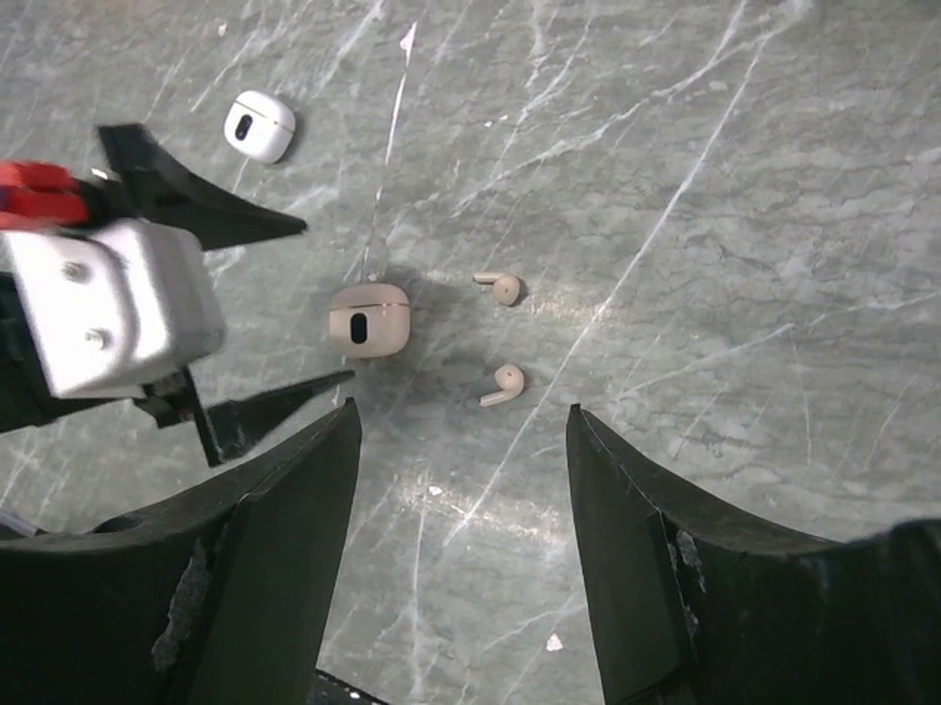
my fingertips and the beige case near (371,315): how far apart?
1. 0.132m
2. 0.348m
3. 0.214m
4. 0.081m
3

